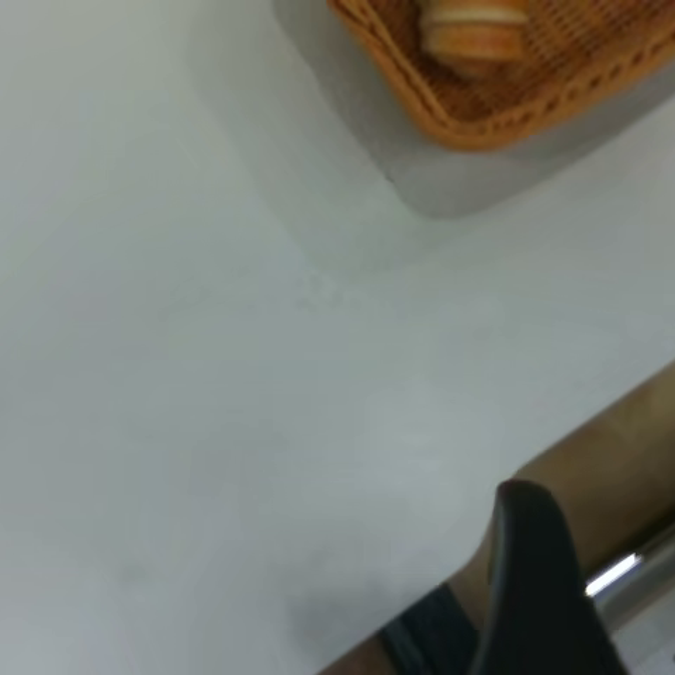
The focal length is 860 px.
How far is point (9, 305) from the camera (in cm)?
49.2
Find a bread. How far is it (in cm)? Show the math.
Pixel: (474, 31)
Edges: (421, 40), (522, 40)
Size in the image = 522 − 421 = 101 px
True size ≈ 5.5 cm
Depth = focal length × true size / size in the image = 860 × 5.5 / 101 = 46.8 cm
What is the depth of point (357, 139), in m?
0.51
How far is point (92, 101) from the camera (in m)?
0.52
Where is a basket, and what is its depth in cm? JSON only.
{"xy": [560, 106], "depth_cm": 41.0}
